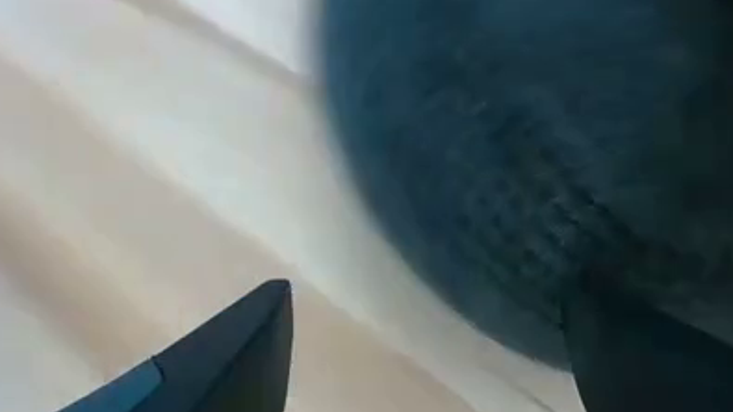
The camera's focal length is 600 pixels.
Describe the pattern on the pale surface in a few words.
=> Diagonal beige and whitish streaks
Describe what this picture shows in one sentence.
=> A close-up, blurry view of a large, dark, rounded object on a pale, streaked surface, with two dark gripper fingers at the bottom edge.
what depth is the point located at (663, 82) at
I need it in centimeters.
=> 11
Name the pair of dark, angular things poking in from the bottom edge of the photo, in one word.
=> Gripper
